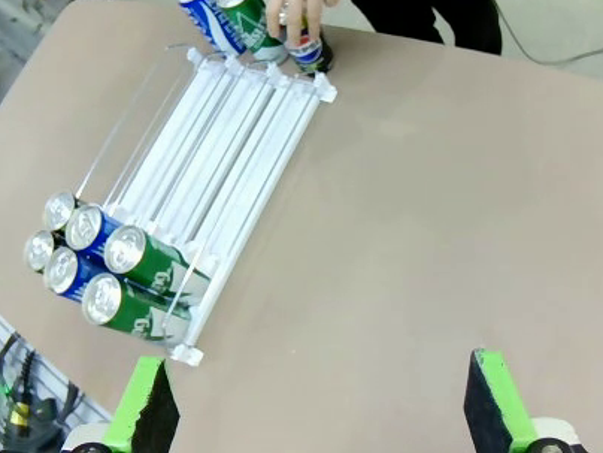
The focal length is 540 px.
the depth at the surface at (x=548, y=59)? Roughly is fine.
Roughly 154 cm from the viewpoint.
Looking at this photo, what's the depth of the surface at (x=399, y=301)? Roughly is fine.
Maybe 55 cm.
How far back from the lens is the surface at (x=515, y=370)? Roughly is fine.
Maybe 48 cm.
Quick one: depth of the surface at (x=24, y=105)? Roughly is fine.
The depth is 95 cm.
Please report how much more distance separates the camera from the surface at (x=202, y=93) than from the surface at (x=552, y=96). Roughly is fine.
Roughly 19 cm.
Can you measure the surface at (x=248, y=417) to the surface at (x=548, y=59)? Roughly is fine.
The distance is about 147 cm.
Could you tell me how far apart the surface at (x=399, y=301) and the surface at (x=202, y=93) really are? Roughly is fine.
Roughly 41 cm in a straight line.
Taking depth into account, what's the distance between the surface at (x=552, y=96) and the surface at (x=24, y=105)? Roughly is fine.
About 92 cm apart.
